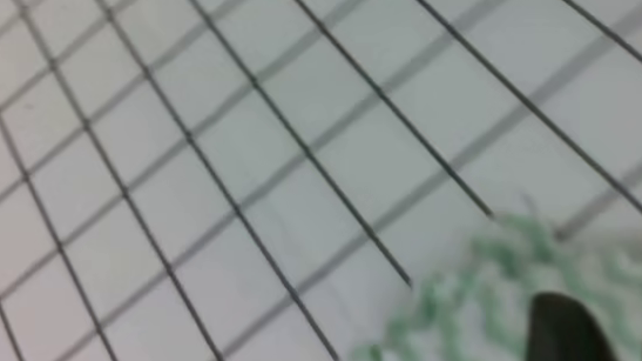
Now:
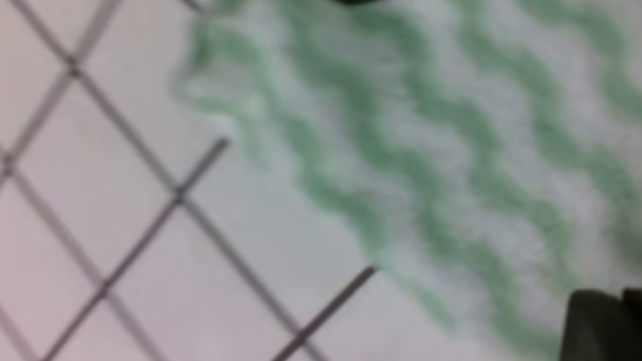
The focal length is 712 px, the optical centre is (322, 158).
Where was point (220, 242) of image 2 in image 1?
out of view
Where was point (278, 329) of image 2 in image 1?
out of view
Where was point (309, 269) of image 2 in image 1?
out of view
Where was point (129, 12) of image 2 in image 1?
[252, 305]
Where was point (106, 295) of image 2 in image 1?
out of view
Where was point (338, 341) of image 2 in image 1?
out of view
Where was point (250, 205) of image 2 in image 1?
out of view
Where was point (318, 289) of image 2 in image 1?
out of view
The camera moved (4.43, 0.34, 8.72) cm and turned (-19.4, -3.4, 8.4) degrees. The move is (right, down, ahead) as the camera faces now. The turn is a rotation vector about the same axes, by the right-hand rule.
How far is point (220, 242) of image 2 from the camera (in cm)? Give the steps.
Match in image 1: out of view, so can't triangulate
Depth by eye ≈ 19.1 cm
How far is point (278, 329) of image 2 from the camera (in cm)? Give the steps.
Match in image 1: out of view, so can't triangulate
Depth by eye ≈ 18.5 cm
